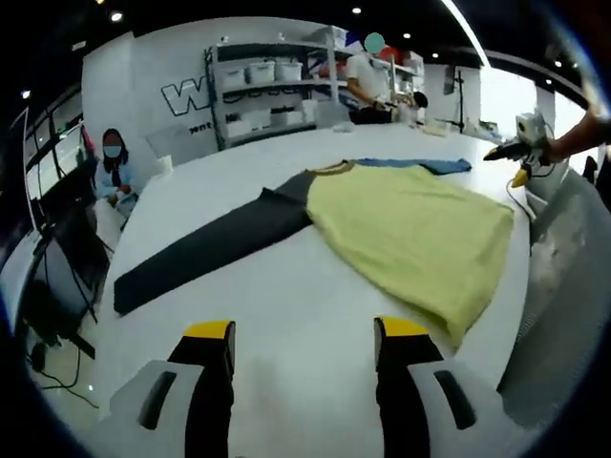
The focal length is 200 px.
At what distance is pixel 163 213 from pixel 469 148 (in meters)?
1.341

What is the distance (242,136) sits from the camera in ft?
6.320

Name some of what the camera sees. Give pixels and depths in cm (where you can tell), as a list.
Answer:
- white table [285, 316]: 16.8 cm
- seated person [115, 176]
- blue sleeve [447, 166]: 48.0 cm
- dark grey sleeve [209, 249]: 25.3 cm

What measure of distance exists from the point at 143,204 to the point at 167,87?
230.2cm

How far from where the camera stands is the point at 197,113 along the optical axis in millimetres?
1940

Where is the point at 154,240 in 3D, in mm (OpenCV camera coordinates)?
(-278, 22, 286)

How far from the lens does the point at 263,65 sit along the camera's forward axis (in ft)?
5.285

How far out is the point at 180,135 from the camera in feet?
3.357

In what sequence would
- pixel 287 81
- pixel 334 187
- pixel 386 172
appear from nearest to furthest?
pixel 334 187 < pixel 386 172 < pixel 287 81

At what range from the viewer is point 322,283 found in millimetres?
196

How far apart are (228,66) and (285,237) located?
110.52 inches

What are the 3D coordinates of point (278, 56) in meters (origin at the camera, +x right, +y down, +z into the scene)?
(-0.450, -2.493, 2.125)

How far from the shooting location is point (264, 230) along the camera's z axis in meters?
0.276

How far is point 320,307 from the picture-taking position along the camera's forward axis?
17.3 centimetres

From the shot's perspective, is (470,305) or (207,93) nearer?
(470,305)

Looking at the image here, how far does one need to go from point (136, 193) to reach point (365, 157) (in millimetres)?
1956

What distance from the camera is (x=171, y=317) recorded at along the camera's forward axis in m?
0.162

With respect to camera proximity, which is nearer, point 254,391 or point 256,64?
point 254,391
